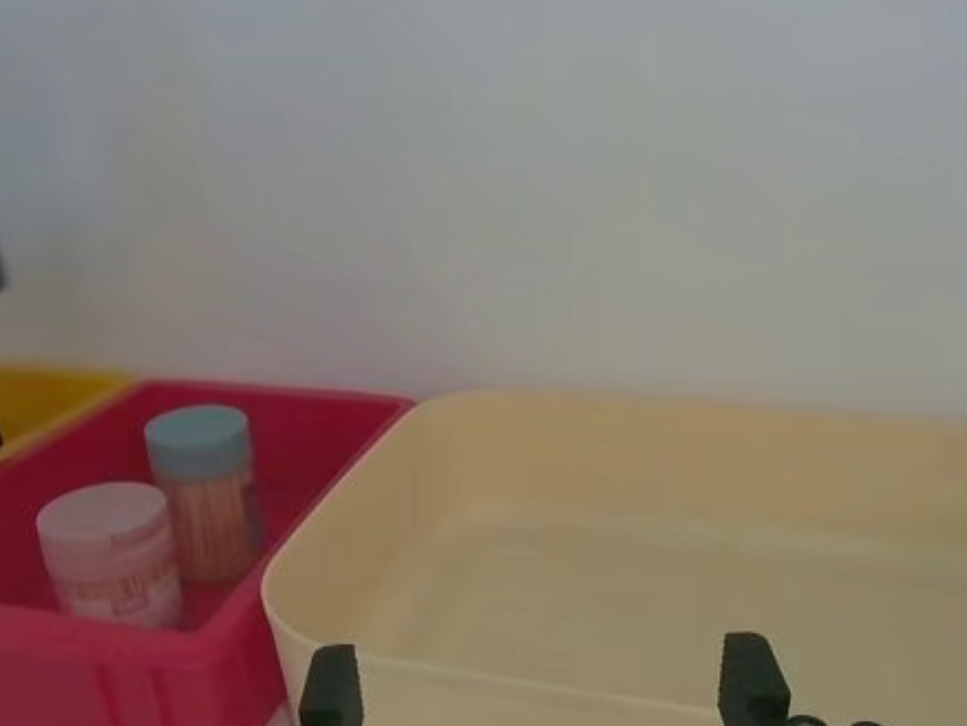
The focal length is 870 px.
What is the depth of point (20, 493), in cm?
42.2
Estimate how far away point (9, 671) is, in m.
0.316
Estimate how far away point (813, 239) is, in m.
0.422
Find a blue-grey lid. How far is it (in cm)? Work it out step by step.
Pixel: (202, 442)
Edges: (149, 443), (250, 443)
Span in the image = 250 - 149 = 101 px
True span: about 4.7 cm
Distance from the camera = focal length * true span / span in the image = 870 * 4.7 / 101 = 40.5 cm
